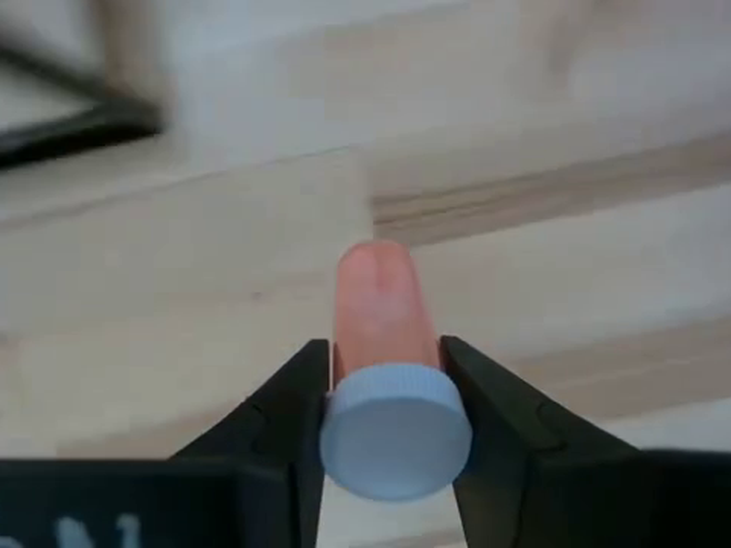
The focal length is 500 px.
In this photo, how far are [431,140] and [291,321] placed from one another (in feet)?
0.295

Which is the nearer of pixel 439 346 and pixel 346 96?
pixel 439 346

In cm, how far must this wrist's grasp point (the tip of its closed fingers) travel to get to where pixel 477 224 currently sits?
10.6

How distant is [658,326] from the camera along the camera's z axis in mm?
212

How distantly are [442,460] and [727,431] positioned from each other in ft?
0.670

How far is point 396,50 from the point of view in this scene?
187 millimetres

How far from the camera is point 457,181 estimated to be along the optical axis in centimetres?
19.6

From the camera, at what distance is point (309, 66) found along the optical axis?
0.606ft

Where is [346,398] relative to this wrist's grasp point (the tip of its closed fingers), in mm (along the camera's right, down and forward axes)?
(-5, 1, -30)

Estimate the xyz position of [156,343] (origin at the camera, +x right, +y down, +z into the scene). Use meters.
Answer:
(-0.085, 0.028, 0.194)

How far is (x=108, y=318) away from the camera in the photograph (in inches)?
7.52

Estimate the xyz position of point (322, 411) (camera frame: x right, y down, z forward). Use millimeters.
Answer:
(-8, 23, 83)

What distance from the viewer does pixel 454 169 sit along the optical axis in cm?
19.5

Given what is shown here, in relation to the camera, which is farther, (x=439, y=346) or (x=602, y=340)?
(x=602, y=340)

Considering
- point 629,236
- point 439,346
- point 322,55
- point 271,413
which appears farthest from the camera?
point 629,236

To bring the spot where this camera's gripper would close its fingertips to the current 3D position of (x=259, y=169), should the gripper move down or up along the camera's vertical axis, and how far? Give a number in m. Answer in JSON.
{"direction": "up", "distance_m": 0.060}

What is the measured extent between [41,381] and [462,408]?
0.188m

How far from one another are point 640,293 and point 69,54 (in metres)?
0.243

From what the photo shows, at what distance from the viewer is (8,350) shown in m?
0.189

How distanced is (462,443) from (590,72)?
170mm

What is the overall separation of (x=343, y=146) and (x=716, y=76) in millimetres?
146

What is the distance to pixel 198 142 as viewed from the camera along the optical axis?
0.606ft

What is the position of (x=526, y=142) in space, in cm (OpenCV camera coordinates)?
(6.2, -5.1, 19.6)

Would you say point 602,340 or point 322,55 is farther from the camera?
point 602,340

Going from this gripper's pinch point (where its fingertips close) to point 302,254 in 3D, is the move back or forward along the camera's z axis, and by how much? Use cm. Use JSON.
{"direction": "forward", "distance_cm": 8.5}

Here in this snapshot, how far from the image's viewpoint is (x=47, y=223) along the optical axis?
184 millimetres

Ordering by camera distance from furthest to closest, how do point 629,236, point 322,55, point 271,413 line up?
point 629,236, point 322,55, point 271,413
